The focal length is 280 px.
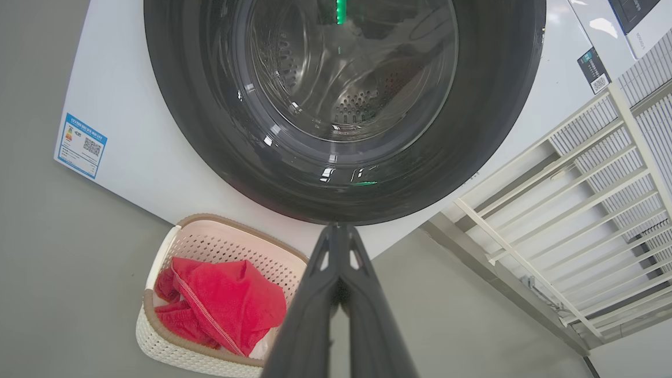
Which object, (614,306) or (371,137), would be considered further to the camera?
(614,306)

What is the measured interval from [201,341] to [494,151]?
21.18 inches

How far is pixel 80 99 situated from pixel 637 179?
2.166 meters

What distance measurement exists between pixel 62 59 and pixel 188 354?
71.2 cm

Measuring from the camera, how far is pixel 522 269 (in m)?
1.813

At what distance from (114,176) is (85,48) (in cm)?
21.2

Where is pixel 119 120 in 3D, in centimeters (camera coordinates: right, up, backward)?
(-34.4, 10.9, -44.9)

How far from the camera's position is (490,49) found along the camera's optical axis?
37.3cm

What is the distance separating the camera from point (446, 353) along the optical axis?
1.050m

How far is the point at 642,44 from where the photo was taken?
0.345m

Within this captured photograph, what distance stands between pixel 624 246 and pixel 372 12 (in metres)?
2.156

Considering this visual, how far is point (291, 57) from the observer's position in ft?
1.408

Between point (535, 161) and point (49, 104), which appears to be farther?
point (535, 161)

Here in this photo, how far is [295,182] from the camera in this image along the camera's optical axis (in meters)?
0.491

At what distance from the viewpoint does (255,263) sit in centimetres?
56.7

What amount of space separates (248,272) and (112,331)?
213 millimetres

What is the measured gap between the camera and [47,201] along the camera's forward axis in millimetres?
440

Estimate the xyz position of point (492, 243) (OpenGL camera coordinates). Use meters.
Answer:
(0.987, -0.344, -1.728)

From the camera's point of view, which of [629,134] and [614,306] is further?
[614,306]

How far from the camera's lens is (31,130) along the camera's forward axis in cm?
48.6

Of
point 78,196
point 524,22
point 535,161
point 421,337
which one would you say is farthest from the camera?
point 535,161

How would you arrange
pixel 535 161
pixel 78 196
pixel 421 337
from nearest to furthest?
1. pixel 78 196
2. pixel 421 337
3. pixel 535 161

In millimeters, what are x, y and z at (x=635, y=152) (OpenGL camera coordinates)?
(1492, 188, -1323)
